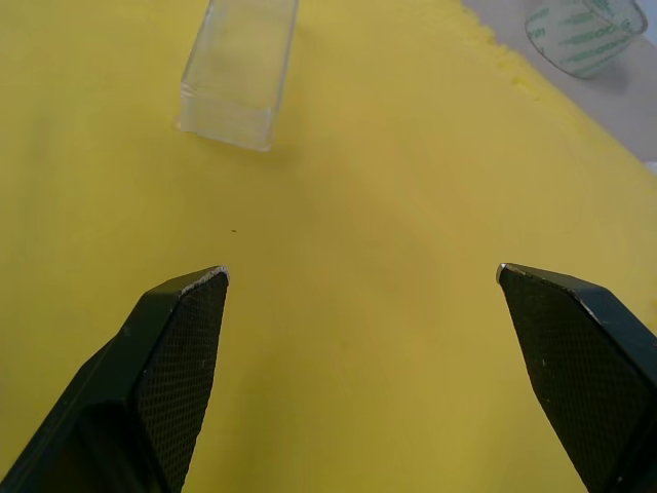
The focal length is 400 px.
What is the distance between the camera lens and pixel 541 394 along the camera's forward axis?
84 mm

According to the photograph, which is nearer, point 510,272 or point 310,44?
point 510,272

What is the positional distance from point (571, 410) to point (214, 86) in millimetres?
151

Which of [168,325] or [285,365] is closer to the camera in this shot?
[168,325]

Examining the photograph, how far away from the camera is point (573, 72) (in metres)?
0.325

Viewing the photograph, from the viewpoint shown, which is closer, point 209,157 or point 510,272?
point 510,272

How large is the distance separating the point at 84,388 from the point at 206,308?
0.031m

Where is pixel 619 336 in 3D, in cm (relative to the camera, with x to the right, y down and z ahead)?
(4.5, 1.4, 6.3)

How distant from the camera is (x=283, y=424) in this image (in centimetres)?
9.6

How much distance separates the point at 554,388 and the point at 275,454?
6.0 cm

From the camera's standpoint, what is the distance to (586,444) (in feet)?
0.230

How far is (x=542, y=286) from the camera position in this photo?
0.269 ft

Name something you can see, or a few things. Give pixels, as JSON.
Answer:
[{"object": "clear block", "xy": [238, 72]}]

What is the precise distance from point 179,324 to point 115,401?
0.058 ft

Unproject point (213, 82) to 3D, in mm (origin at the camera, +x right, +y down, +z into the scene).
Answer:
(-46, -63, 156)

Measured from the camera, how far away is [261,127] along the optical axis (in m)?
0.155

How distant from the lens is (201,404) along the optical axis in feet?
0.264

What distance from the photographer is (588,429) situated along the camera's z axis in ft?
0.227
